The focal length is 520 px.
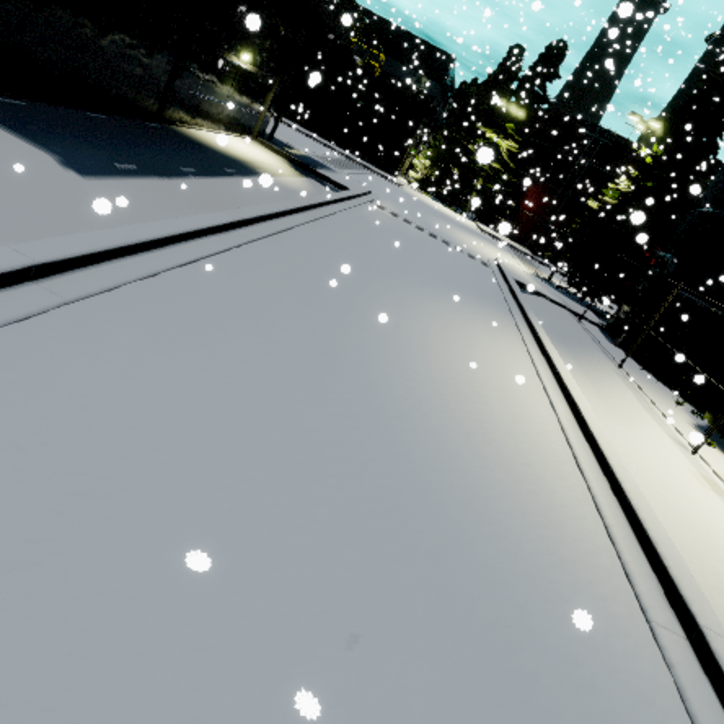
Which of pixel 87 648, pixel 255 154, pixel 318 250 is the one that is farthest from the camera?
pixel 255 154

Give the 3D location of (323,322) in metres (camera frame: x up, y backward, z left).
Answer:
(0.65, -8.07, 0.59)

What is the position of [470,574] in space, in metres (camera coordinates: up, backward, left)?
(-1.80, -4.66, -0.94)

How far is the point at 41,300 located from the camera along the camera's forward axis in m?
4.90

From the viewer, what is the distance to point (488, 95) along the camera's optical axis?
4797 centimetres

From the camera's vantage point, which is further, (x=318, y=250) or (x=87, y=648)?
(x=318, y=250)

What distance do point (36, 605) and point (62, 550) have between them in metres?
0.35

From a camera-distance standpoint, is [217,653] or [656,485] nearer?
[217,653]

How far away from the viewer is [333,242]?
1318 centimetres

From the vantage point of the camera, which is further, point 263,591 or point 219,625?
point 263,591

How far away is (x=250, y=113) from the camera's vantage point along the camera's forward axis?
21.2m

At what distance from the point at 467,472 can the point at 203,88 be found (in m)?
16.5

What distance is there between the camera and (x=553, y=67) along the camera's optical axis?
43.0 metres

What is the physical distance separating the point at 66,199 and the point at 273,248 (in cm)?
362

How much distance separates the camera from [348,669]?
133 inches

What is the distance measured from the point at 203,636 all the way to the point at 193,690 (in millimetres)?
292

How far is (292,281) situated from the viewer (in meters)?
9.05

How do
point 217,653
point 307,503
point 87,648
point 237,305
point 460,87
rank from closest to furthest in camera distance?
point 87,648 < point 217,653 < point 307,503 < point 237,305 < point 460,87

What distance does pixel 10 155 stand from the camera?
24.6ft

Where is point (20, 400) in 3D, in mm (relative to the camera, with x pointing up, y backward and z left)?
(-258, -3898, 2488)

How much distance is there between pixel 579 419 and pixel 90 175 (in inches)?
380

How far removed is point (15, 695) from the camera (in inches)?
98.1

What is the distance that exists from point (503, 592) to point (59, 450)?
3.71 meters
